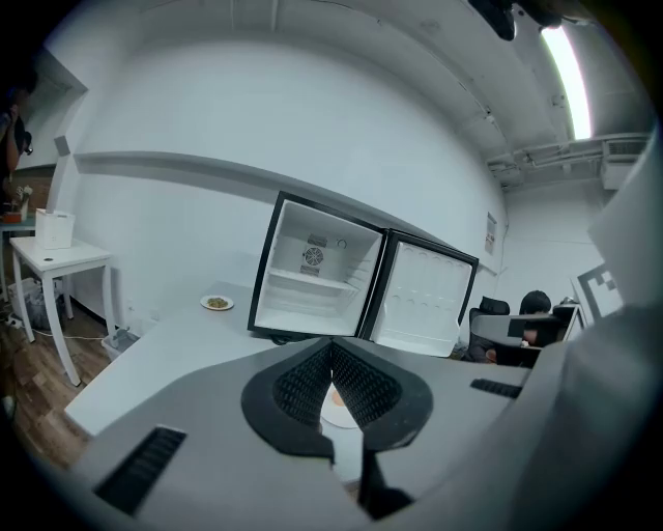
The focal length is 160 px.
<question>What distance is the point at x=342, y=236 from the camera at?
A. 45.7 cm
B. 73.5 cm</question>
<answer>B. 73.5 cm</answer>
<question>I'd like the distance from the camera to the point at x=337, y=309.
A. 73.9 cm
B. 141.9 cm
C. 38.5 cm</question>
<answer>A. 73.9 cm</answer>
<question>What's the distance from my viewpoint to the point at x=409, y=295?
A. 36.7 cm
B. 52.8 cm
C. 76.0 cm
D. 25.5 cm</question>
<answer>B. 52.8 cm</answer>
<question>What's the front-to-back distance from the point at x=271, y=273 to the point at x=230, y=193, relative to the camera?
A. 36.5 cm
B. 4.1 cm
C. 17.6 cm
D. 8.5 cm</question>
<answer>A. 36.5 cm</answer>
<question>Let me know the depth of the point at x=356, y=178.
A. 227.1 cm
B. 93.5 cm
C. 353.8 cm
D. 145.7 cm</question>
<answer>B. 93.5 cm</answer>
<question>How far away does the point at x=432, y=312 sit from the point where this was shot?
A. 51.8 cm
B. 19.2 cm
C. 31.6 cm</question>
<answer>A. 51.8 cm</answer>
